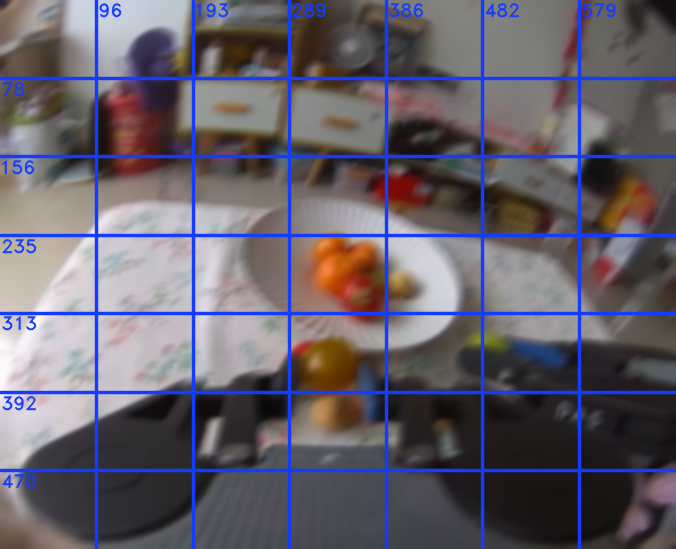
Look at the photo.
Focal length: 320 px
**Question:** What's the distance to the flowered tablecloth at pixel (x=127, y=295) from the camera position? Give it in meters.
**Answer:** 0.253

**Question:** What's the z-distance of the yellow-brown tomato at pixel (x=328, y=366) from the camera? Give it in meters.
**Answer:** 0.142

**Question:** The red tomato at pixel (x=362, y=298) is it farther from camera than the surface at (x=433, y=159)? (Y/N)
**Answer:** N.

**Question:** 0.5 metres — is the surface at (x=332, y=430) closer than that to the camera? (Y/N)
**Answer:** Y.

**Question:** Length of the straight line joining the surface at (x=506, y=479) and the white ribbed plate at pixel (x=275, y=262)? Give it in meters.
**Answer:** 0.267

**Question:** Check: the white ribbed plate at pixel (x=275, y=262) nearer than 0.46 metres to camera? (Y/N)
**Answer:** Y.

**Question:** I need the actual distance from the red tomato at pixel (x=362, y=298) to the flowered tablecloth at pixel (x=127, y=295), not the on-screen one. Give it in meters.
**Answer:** 0.215

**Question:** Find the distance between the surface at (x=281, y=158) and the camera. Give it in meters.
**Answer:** 1.127

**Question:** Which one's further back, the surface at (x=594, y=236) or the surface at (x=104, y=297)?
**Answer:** surface at (x=594, y=236)

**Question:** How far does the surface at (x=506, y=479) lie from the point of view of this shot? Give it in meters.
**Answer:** 0.046

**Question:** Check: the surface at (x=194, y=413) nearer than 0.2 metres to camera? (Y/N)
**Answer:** Y.

